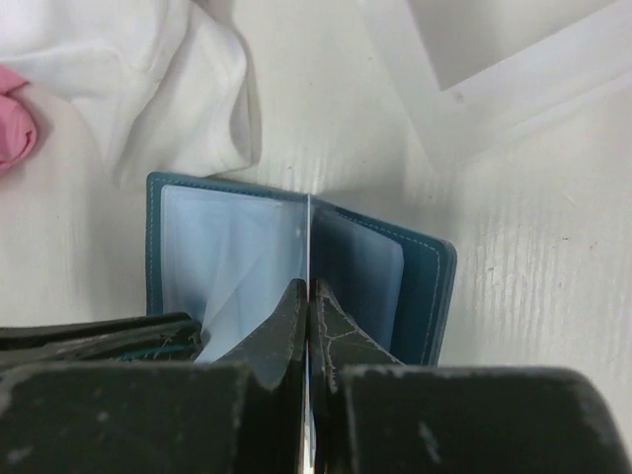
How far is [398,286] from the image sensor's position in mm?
164

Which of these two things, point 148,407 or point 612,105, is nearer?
point 148,407

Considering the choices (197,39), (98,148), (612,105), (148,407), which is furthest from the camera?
(98,148)

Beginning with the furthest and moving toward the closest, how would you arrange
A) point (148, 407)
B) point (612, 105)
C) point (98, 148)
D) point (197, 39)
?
point (98, 148) → point (197, 39) → point (612, 105) → point (148, 407)

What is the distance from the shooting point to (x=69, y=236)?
0.23 metres

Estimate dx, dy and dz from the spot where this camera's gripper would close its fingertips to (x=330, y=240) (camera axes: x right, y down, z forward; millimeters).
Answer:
(9, -16, 26)

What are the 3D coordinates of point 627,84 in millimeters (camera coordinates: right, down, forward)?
(109, -54, 150)

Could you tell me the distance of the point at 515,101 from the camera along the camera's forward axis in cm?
12.4

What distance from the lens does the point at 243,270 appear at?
18.7cm

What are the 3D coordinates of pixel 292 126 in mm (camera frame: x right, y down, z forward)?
(-10, -48, 186)

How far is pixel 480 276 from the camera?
0.562 feet

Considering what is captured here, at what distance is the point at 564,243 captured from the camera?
162 mm

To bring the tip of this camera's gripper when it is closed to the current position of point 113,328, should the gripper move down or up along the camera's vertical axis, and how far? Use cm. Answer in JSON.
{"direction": "down", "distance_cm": 2.1}

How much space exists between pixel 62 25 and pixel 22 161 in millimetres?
93

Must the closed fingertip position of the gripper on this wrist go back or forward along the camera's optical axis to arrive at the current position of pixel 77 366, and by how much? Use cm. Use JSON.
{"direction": "back", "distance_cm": 11.5}

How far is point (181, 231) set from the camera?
195 mm

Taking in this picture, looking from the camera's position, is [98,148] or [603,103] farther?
[98,148]

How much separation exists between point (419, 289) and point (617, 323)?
7.6 centimetres

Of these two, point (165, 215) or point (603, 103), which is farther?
point (165, 215)

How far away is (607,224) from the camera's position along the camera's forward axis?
157 millimetres

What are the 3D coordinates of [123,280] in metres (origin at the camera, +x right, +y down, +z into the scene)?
(-0.100, 0.023, 0.220)

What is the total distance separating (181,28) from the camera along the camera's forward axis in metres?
0.17

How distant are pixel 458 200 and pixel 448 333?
0.06m

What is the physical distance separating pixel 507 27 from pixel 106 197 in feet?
0.64

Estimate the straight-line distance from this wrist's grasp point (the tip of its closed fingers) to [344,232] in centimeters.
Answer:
3.3

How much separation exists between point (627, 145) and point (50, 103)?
260mm

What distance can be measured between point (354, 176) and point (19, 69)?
0.502 feet
